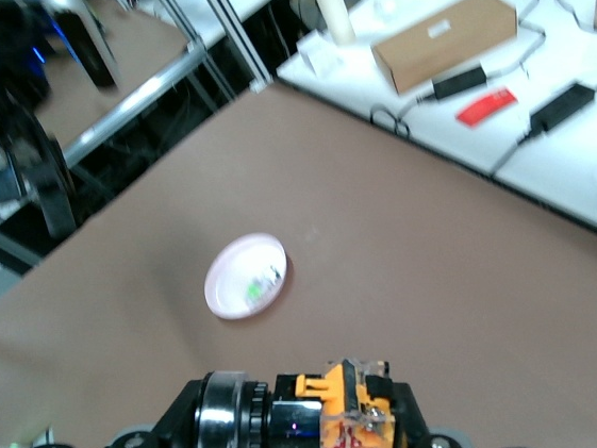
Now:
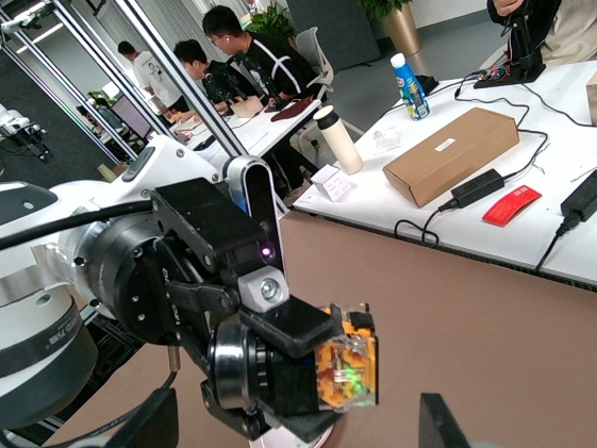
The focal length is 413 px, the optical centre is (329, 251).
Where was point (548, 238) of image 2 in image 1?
[509, 147]
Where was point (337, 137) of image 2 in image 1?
[331, 1]
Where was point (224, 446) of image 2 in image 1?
[185, 297]
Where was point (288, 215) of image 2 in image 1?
[272, 86]
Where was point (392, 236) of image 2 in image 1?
[367, 123]
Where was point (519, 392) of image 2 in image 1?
[443, 282]
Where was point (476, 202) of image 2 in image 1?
[454, 98]
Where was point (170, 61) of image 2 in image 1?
out of view
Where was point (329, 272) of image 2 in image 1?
[300, 151]
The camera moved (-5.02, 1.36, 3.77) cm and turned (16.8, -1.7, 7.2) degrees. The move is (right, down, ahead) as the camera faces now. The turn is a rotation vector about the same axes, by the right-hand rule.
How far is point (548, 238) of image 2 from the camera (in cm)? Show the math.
Same point in image 1: (509, 147)
Lens distortion: small
With the camera's turn undone = (509, 147) rotated by (-16.8, 1.7, -7.2) degrees = (510, 248)
Shift in x = 510 - 548 = -38 px
Pixels from centre = 510 - 329 = 181 px
Depth = (focal length × move right - pixels from centre × move ahead) / shift = (413 × (-5.02) - 181 × 3.77) / (-38) = (-2073.26 - 682.37) / (-38) = -2755.63 / (-38) = 72.5 cm
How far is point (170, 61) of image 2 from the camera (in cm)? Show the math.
Same point in image 1: out of view, so can't triangulate
Depth by eye ≈ 102.0 cm
